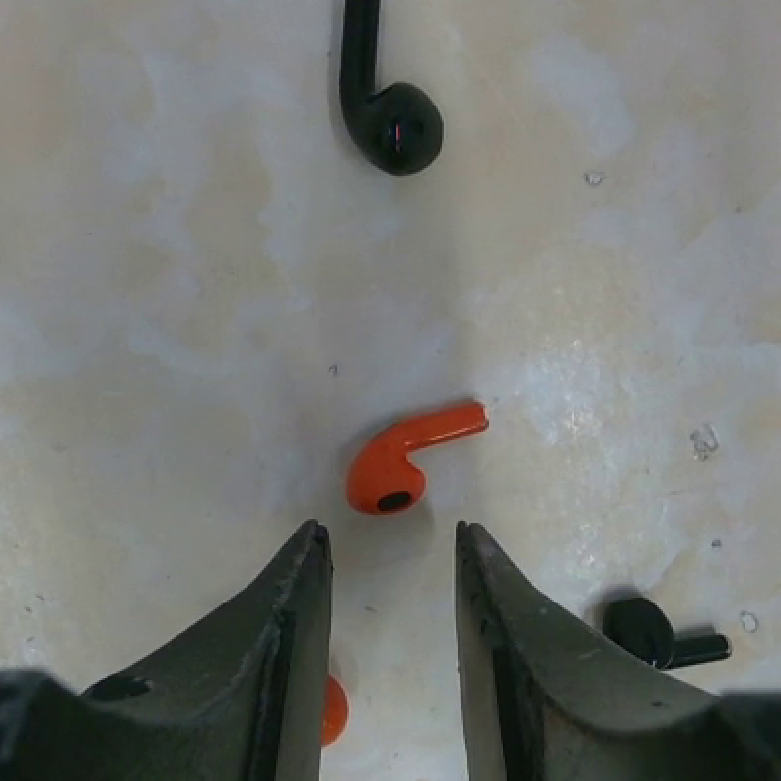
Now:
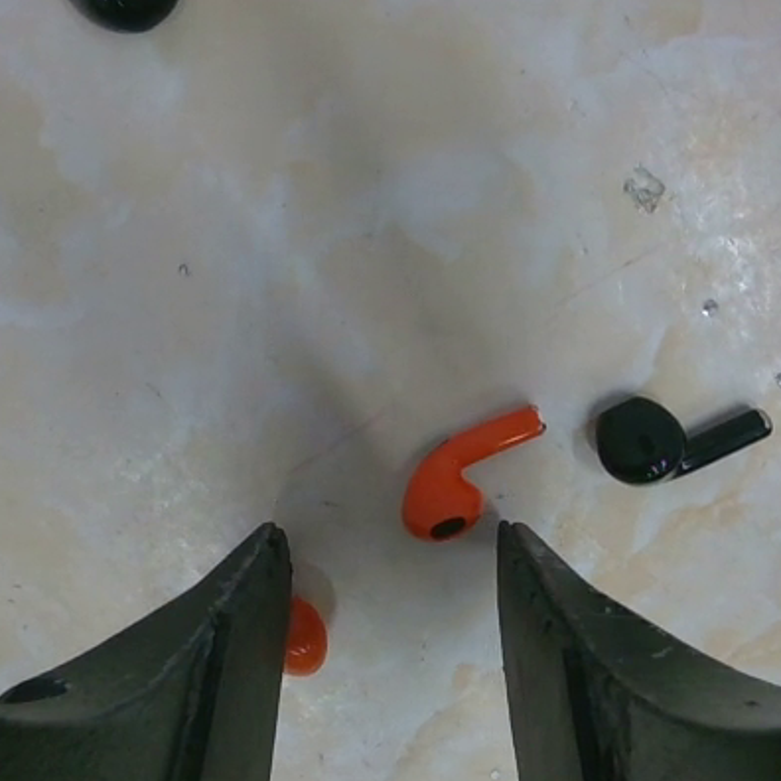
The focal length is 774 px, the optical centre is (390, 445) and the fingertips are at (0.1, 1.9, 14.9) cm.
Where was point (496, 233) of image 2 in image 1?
[590, 434]
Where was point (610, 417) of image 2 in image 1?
[620, 607]
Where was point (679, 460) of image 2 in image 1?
[668, 660]
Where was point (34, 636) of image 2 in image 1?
[36, 650]
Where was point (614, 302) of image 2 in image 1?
[654, 518]
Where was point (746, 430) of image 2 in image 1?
[712, 649]
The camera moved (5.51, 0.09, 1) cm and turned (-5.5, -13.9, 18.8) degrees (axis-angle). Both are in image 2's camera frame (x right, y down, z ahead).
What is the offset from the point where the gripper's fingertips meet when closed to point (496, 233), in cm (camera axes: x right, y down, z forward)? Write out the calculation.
In image 1: (590, 434)
Lens distortion: small
With the camera's turn undone = (590, 434) rotated by (5.5, 13.9, -18.8) degrees = (779, 252)
Shift in x = 779 - 496 = 283 px
Pixels from centre = 779 - 390 = 389 px
Depth = (focal length * move right - pixels from centre * move ahead) / shift = (774 * 5.51 - 389 * 1) / 283 = (4264.74 - 389) / 283 = 3875.74 / 283 = 13.7 cm
Right of the camera = (x - centre x) * depth / focal length = (496 - 390) * 13.7 / 774 = 1.9 cm
Down from the camera = (y - centre y) * depth / focal length = (233 - 445) * 13.7 / 774 = -3.8 cm
From the fingertips = (right, down, depth) - fingertips = (1.9, -3.8, 13.7) - (0.1, 1.9, 14.9) = (1.8, -5.7, -1.2) cm
Between the fingers? no
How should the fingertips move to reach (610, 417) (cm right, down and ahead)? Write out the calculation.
In image 1: (620, 607)
Lens distortion: small
With the camera's turn undone = (620, 607) rotated by (5.5, 13.9, -18.8) degrees = (872, 422)
Shift in x = 872 - 610 = 262 px
Pixels from centre = 872 - 390 = 482 px
Depth = (focal length * move right - pixels from centre * move ahead) / shift = (774 * 5.51 - 482 * 1) / 262 = (4264.74 - 482) / 262 = 3782.74 / 262 = 14.4 cm
Right of the camera = (x - centre x) * depth / focal length = (610 - 390) * 14.4 / 774 = 4.1 cm
Down from the camera = (y - centre y) * depth / focal length = (417 - 445) * 14.4 / 774 = -0.5 cm
From the fingertips = (right, down, depth) - fingertips = (4.1, -0.5, 14.4) - (0.1, 1.9, 14.9) = (4.0, -2.4, -0.5) cm
Between the fingers? no
